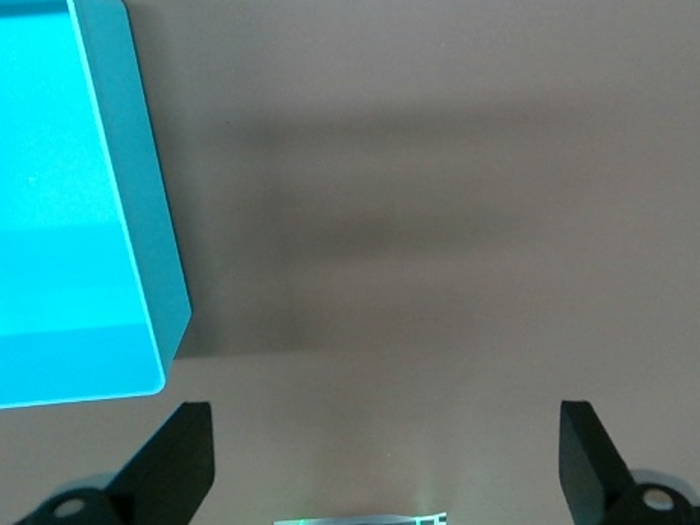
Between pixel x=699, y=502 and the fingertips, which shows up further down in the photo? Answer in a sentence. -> In the photo, pixel x=699, y=502 appears further down.
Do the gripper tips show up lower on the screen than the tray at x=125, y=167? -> Yes.
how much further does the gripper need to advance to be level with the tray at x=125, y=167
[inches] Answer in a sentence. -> Looking down the gripper's axis, the fingertips are behind the tray at x=125, y=167 by 11.1 in.
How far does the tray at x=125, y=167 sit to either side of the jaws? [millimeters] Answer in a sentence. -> Measured left/right from the fingertips, the tray at x=125, y=167 sits 216 mm left.
